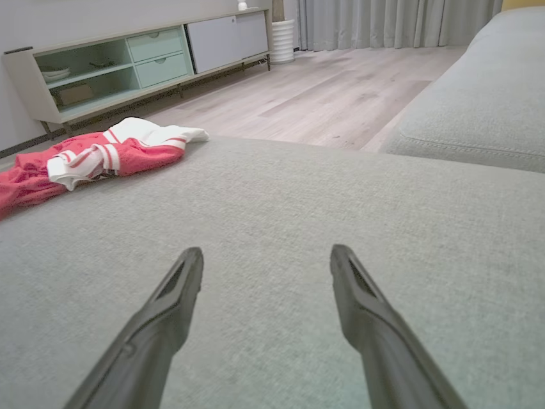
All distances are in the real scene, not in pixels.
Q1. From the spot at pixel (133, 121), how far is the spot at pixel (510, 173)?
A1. roughly 476 mm

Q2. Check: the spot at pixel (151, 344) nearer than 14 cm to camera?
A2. yes

